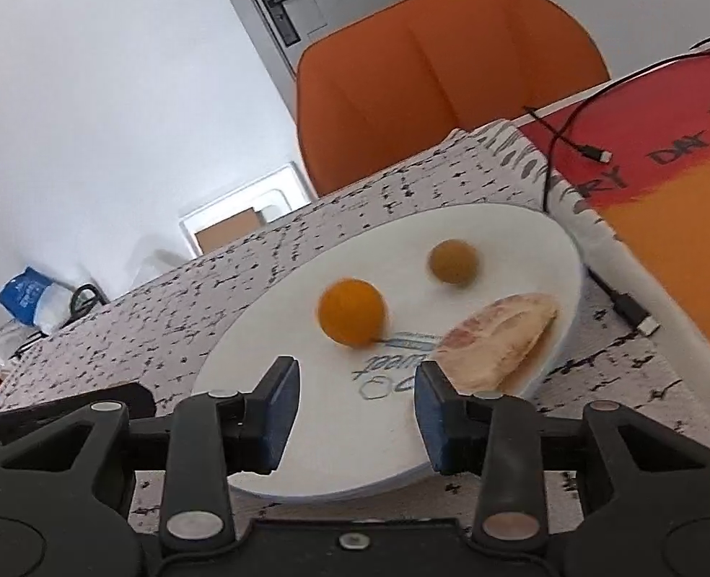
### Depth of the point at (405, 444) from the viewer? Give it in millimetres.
Around 224 millimetres.

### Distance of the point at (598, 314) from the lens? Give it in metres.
The point at (598, 314) sits about 0.236 metres away.

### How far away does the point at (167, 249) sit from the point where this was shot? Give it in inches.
The point at (167, 249) sits about 75.7 inches away.

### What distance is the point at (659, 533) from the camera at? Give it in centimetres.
Its depth is about 5.2 centimetres.

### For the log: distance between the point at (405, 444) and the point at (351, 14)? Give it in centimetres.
That's roughly 161.7 centimetres.

